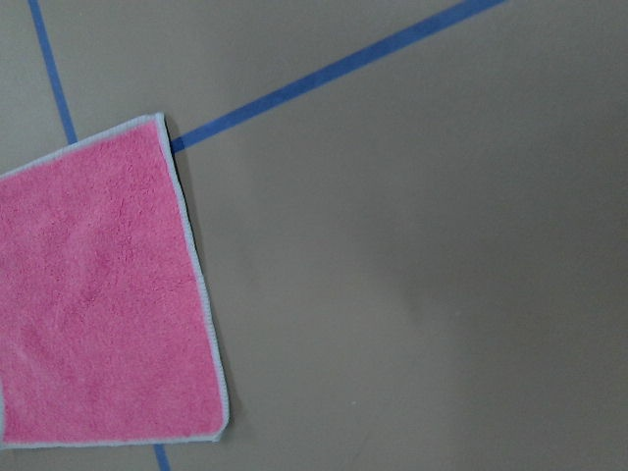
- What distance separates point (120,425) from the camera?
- It's roughly 14.2 inches from the lens.
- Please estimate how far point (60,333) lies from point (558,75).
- I'd say 16.1 inches.
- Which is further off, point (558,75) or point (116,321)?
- Point (116,321) is the farther one.
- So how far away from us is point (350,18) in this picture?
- Around 10.9 inches.
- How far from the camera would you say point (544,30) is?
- I'd estimate 9.4 inches.
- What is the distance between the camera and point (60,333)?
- Depth: 15.0 inches.
